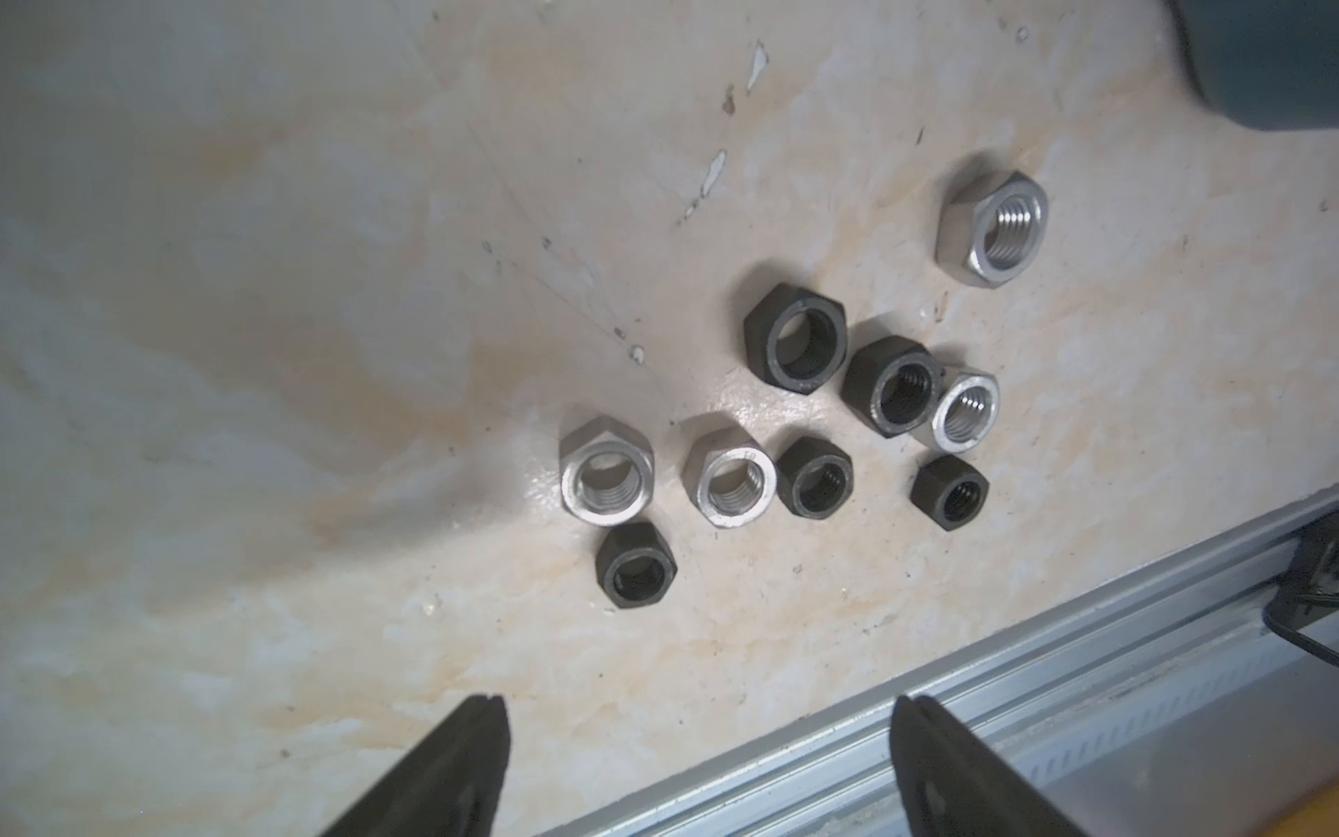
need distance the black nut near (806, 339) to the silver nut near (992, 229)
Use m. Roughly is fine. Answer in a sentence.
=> The segment joining the black nut near (806, 339) and the silver nut near (992, 229) has a length of 0.06m.
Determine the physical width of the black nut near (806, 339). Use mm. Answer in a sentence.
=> The black nut near (806, 339) is roughly 28mm across.
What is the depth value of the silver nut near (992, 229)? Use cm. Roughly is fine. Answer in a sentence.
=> From the viewpoint of this photo, the silver nut near (992, 229) is 13cm away.
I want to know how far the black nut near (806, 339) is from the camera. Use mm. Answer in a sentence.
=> The depth of the black nut near (806, 339) is 124mm.
